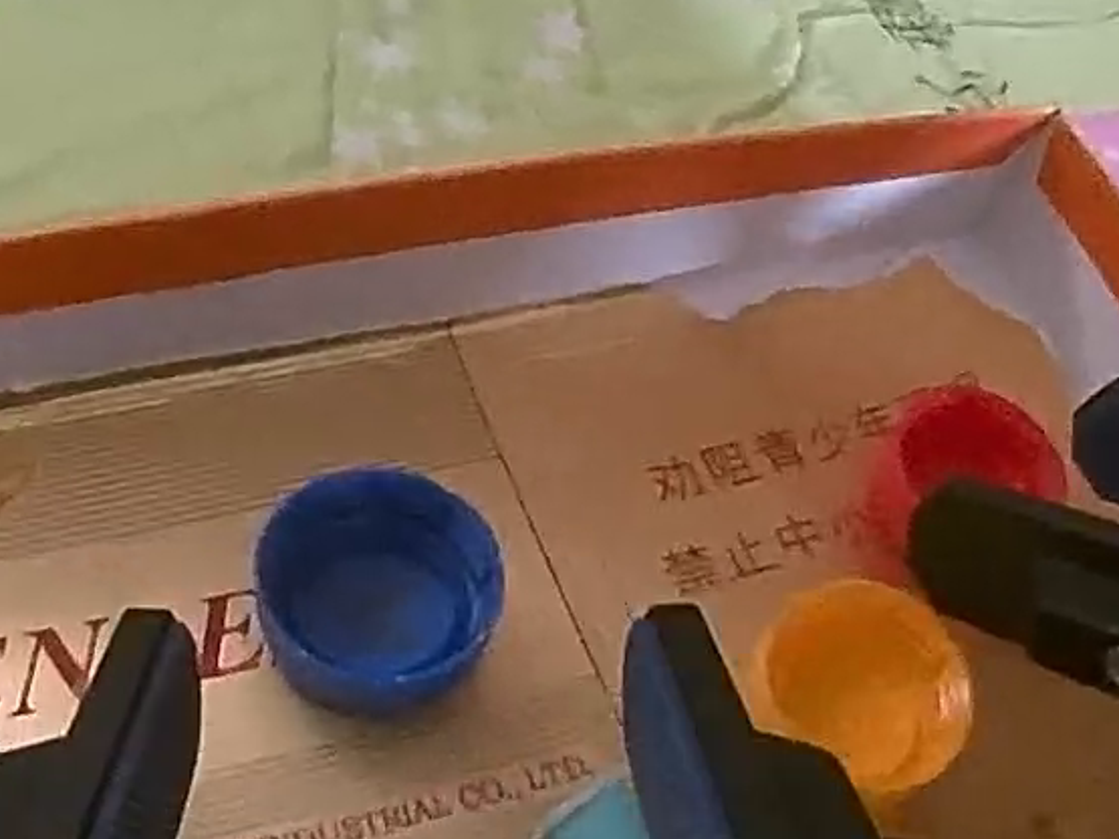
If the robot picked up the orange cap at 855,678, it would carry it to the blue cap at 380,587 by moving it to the left in the frame.
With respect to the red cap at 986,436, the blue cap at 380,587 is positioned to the left in the frame.
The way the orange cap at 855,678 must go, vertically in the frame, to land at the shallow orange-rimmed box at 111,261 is up.
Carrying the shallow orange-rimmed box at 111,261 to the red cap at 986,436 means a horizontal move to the right in the frame.
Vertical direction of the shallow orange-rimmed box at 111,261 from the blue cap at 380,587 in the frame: up
